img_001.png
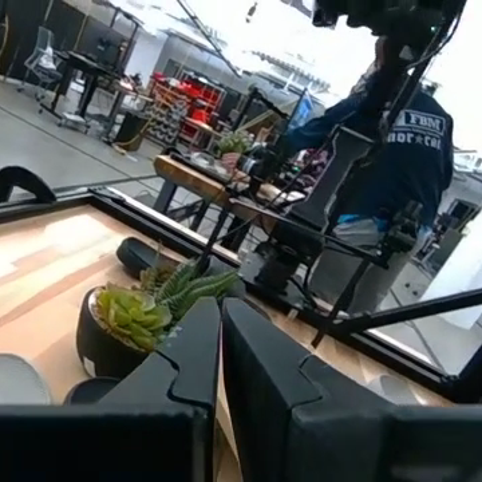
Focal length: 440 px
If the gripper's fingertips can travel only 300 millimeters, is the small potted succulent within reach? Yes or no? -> yes
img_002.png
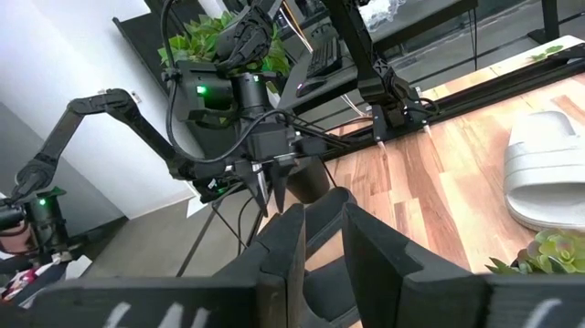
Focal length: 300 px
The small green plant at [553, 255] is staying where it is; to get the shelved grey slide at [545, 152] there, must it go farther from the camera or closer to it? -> closer
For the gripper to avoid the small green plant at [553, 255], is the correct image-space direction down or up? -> up
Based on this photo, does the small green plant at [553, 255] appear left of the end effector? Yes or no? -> no
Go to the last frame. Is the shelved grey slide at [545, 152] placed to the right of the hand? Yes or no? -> yes
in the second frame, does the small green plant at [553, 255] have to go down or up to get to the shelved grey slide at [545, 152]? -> up
